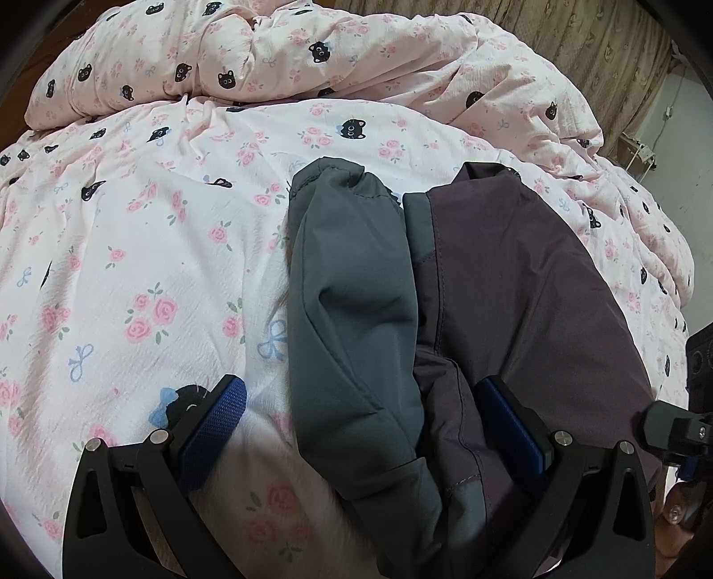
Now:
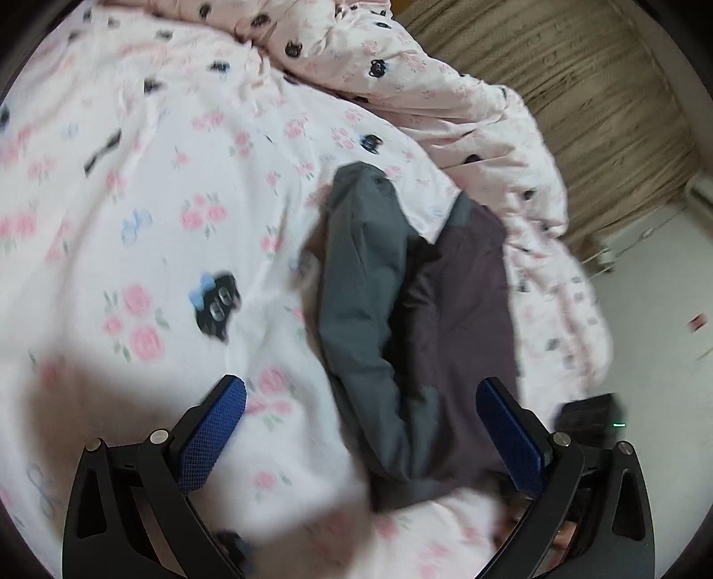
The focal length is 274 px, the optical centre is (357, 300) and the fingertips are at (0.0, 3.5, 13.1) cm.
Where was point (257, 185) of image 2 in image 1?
[204, 247]
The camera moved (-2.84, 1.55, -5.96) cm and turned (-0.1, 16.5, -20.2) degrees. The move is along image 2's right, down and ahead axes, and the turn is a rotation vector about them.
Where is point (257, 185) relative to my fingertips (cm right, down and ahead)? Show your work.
In image 1: (204, 247)
Lens distortion: significant, but it mostly cancels in the depth
Corrected for the turn = (204, 247) rotated by (0.1, -16.5, 20.2) degrees = (117, 157)
Disparity in x = 117 − 257 = -140 px
Pixels from centre = 117 − 357 = -240 px
Depth = (focal length × move right − pixels from centre × move ahead) / disparity = (274 × (-2.84) − (-240) × (-5.96)) / (-140) = (-778.16 − 1430.4) / (-140) = -2208.56 / (-140) = 15.8 cm
Right of the camera ≈ -6.4 cm
Down from the camera ≈ -7.4 cm
From the fingertips = (right, down, depth) − fingertips = (-6.4, -7.4, 15.8) − (0.0, 3.5, 13.1) = (-6.4, -10.9, 2.7) cm
Would the fingertips close on that exact spot? no
